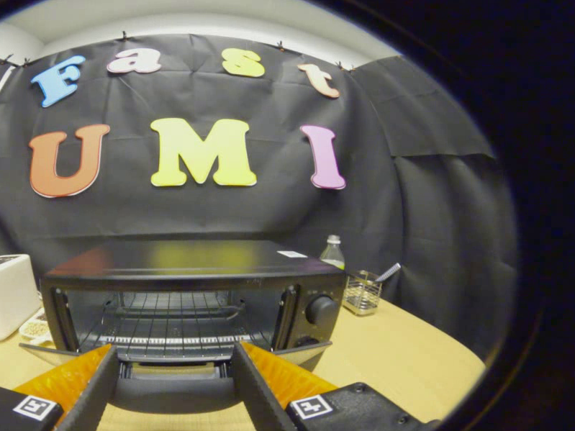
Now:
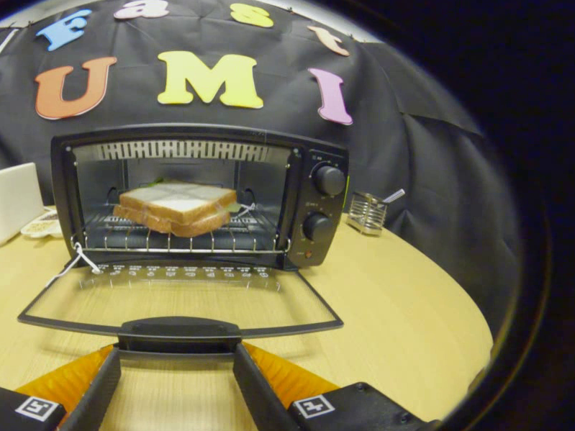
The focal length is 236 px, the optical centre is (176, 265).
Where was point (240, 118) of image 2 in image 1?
[232, 199]
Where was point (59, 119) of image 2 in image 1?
[54, 198]
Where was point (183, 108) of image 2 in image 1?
[176, 191]
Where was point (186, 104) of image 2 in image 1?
[180, 186]
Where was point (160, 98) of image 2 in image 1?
[153, 179]
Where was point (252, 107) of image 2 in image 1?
[246, 185]
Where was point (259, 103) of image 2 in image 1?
[252, 180]
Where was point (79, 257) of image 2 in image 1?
hidden
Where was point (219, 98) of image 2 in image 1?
[212, 177]
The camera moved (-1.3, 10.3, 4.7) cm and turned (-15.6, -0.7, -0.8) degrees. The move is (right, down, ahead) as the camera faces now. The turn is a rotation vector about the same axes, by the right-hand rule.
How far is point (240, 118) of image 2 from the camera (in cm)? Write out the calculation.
In image 1: (232, 199)
Lens distortion: too large to triangulate
Depth ≈ 56.0 cm
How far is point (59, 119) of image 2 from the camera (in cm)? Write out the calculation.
In image 1: (54, 198)
Lens distortion: too large to triangulate
Depth ≈ 54.7 cm
